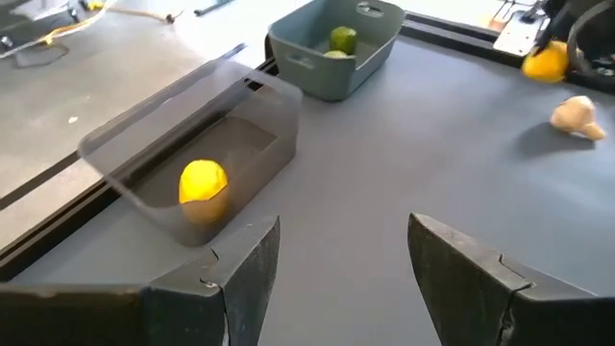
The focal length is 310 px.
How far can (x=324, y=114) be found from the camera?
43.3cm

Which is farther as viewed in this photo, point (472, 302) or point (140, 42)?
point (140, 42)

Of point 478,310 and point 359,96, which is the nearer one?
point 478,310

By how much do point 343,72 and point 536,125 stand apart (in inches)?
10.69

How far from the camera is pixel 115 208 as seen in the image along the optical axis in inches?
13.24

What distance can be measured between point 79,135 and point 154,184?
1.620 meters

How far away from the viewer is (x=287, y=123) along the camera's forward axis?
0.338m

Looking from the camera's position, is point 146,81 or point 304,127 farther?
point 146,81

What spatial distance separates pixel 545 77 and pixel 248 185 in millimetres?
377

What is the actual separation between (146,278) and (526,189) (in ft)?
1.345

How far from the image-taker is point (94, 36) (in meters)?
2.227

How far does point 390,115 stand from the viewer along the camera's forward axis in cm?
43.1

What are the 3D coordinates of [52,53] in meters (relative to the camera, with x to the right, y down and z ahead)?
(-1.751, -0.839, 2.092)

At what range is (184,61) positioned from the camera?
6.593 ft

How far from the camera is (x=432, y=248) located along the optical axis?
0.280 ft

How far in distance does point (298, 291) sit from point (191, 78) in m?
0.264

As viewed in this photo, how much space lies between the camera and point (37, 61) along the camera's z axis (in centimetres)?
203.7

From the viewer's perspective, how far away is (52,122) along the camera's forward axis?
1.669m

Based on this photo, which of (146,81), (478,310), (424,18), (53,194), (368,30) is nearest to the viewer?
(478,310)

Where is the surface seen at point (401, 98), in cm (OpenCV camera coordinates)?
(13.4, -11.5, 45.5)

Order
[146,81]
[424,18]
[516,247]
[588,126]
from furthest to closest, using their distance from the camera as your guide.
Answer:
[146,81] > [424,18] > [588,126] > [516,247]

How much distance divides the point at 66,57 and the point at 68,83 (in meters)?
0.332

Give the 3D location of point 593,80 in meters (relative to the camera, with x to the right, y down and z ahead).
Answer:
(0.423, -0.144, 0.460)
